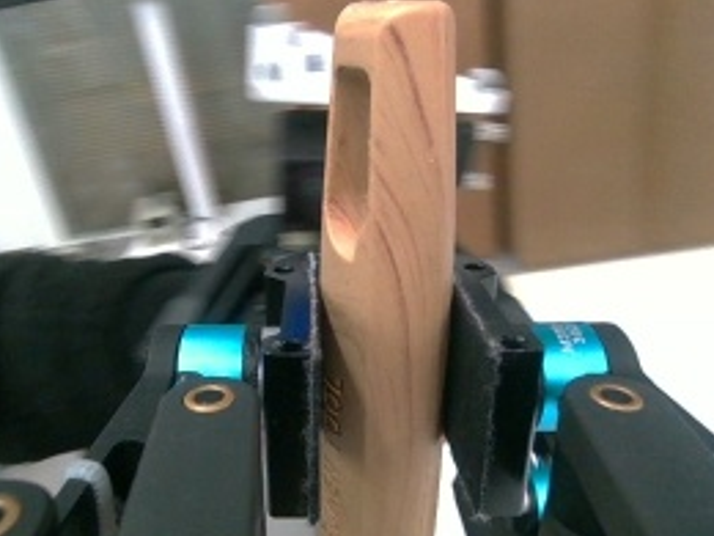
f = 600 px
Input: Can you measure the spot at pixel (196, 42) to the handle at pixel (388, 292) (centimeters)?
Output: 251.1
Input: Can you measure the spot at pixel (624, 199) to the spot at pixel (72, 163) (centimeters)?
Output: 206.1
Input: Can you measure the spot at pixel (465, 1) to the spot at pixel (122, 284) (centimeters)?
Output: 159.9
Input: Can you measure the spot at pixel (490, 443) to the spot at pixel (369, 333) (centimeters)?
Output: 2.2
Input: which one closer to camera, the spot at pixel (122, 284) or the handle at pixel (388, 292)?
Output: handle at pixel (388, 292)
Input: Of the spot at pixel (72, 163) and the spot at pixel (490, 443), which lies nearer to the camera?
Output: spot at pixel (490, 443)
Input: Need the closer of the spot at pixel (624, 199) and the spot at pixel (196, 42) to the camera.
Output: spot at pixel (624, 199)
